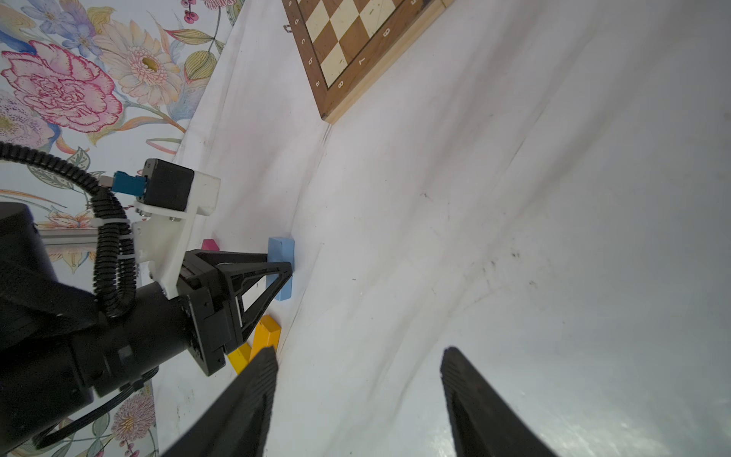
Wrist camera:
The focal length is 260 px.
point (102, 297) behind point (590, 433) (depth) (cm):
4
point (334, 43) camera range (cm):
23
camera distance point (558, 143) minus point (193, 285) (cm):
-5
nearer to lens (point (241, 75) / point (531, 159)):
point (531, 159)
